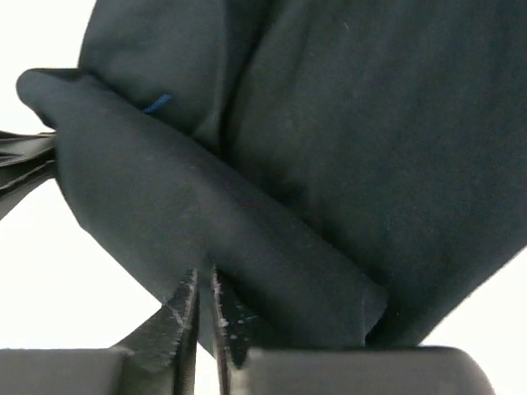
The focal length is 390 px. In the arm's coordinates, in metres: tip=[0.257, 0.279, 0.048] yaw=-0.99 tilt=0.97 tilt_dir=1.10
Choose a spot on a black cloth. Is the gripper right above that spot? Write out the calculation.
Black cloth: pixel (335, 151)
Going straight down, the gripper lands at: (204, 278)
Error right in the image ≈ 0.039 m
Error up in the image ≈ 0.049 m
Image right, in the arm's axes = (cos(yaw), sin(yaw)) = (cos(-0.99), sin(-0.99)) = (0.549, -0.836)
Image up, in the arm's axes = (-sin(yaw), cos(yaw)) = (0.836, 0.549)
Move = error right · image right + error up · image up = 0.039 · (0.549, -0.836) + 0.049 · (0.836, 0.549) = (0.062, -0.006) m
Target = tip + move = (0.257, 0.279) + (0.062, -0.006) = (0.319, 0.273) m
Distance to move = √(0.062² + (-0.006)²) = 0.062 m
Lined up (within 0.02 m)? 0.062 ≥ 0.02, so no
